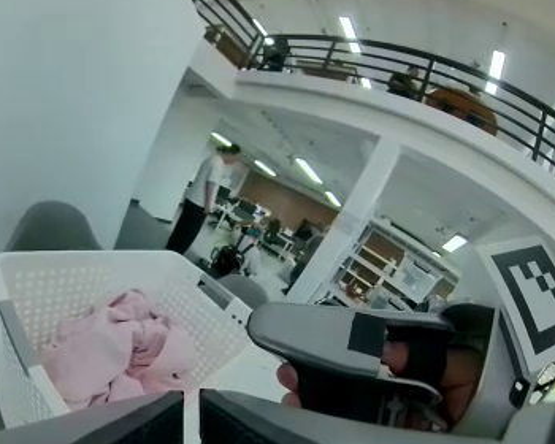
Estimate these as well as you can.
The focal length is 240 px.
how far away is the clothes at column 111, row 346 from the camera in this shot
0.22m
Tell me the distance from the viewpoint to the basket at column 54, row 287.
0.23m
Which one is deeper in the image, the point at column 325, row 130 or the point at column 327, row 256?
The point at column 325, row 130
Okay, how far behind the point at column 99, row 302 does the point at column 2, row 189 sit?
0.45m
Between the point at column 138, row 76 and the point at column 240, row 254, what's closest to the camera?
The point at column 138, row 76
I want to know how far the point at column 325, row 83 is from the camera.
2.99m
